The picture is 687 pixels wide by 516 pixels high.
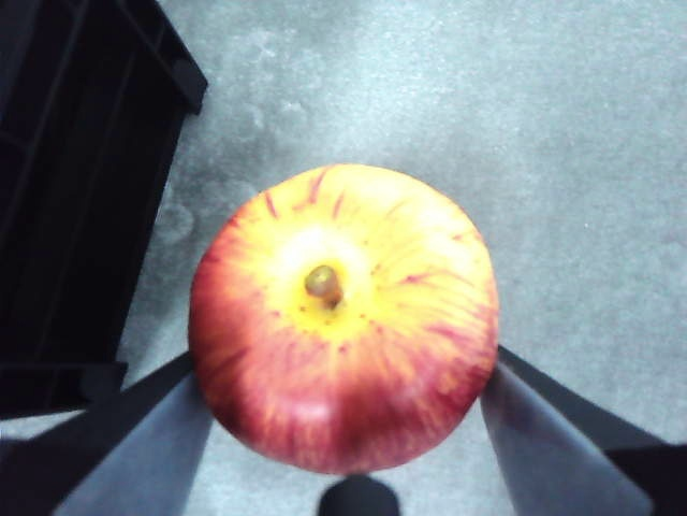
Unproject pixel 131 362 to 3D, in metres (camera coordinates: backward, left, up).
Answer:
(-0.160, 0.073, -0.035)

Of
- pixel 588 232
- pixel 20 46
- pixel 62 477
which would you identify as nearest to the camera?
pixel 62 477

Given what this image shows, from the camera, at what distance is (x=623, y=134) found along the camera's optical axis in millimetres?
165

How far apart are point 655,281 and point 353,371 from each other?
114 millimetres

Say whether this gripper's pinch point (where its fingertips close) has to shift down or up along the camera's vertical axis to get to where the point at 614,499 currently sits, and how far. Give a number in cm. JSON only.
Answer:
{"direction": "down", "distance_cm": 1.8}

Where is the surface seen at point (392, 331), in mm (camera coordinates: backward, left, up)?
(-95, -8, -15)

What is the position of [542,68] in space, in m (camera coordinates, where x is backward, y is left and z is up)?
(-0.172, -0.067, 0.067)

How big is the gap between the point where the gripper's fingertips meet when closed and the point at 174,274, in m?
0.07

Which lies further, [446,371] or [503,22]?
[503,22]

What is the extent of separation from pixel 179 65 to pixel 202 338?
10.2 centimetres

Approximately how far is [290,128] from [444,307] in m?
0.10

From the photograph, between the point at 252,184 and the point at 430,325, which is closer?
the point at 430,325

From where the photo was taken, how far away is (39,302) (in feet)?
0.39

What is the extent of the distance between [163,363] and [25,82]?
6.6 centimetres

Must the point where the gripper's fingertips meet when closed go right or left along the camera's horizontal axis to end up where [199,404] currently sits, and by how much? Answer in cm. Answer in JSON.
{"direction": "left", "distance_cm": 3.5}

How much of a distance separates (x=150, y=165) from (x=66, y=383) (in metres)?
0.07

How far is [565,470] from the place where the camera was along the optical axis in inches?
3.66

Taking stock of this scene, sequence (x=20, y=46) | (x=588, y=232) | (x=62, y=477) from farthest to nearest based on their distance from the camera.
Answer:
(x=588, y=232), (x=20, y=46), (x=62, y=477)

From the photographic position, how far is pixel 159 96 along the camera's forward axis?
15.6cm

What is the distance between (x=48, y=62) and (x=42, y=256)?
0.04 m

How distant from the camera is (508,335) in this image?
154 mm

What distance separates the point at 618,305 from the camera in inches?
6.04

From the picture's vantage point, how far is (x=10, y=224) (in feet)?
0.35

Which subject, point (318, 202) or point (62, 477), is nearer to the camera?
point (62, 477)

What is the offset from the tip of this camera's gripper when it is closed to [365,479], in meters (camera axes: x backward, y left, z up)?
(-0.004, -0.004, -0.037)

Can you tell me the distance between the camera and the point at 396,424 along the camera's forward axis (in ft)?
0.30

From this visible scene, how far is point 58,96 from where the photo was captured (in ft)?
0.37
